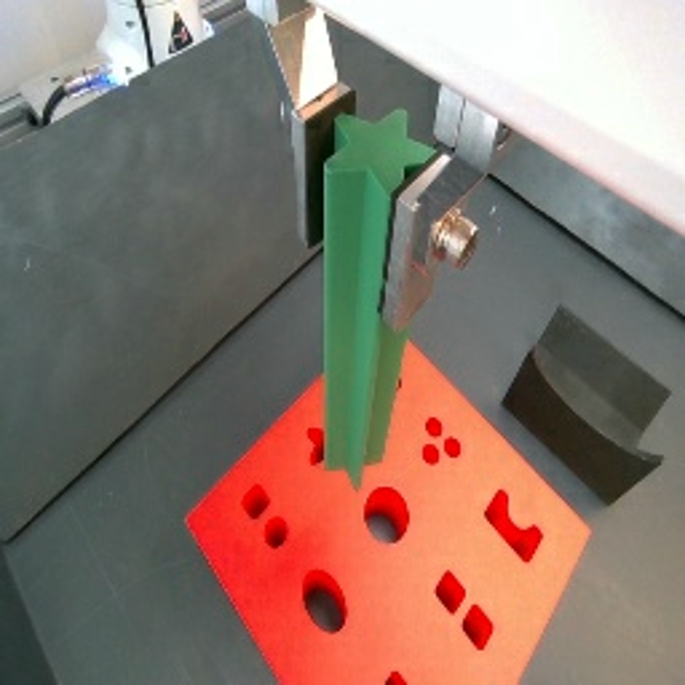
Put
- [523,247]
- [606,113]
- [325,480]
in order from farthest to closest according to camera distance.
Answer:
[523,247] → [325,480] → [606,113]

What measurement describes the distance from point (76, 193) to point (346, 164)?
342 millimetres

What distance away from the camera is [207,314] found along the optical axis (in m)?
0.44

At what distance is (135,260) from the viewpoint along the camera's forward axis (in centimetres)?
39.8

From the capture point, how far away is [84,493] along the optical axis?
0.38 metres

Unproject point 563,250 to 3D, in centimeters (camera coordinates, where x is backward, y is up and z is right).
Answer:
(-54.5, 9.4, 29.9)

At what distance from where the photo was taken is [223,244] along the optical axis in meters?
0.45

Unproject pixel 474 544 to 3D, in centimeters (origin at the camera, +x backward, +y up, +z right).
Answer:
(-32.4, -11.6, 10.9)

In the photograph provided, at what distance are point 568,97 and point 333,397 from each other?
0.14 m

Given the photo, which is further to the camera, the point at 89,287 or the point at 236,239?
the point at 236,239

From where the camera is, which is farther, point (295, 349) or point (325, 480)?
point (295, 349)

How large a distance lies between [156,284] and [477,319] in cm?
35.1

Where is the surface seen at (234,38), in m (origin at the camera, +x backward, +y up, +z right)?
(-0.444, 0.246, -0.107)

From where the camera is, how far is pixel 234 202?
45.1 centimetres

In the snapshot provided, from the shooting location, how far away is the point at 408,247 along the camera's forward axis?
0.381 ft

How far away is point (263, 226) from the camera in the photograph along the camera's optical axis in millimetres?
472

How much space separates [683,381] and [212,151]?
1.789ft

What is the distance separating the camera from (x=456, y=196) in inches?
4.30

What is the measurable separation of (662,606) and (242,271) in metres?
0.46

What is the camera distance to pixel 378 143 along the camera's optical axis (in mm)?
134

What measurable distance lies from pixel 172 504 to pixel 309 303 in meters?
0.22

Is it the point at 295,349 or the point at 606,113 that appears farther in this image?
the point at 295,349

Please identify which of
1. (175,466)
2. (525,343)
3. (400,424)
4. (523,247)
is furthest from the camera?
(523,247)
